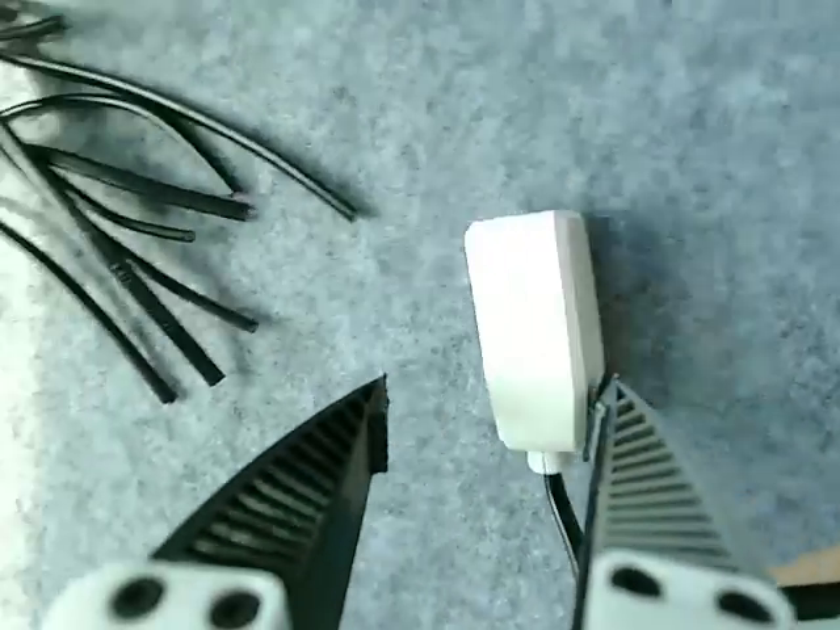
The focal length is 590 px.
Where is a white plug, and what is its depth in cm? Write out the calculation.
Location: (529, 261)
Endpoints: (482, 352), (600, 334)
Span in pixels = √((600 − 482)² + (352 − 334)²) = 119 px
Physical span ≈ 2.7 cm
Distance = focal length × physical span / span in pixels = 590 × 2.7 / 119 = 13.4 cm
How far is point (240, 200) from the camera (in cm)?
16.2
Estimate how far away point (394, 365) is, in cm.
15.9
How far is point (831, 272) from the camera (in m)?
0.125
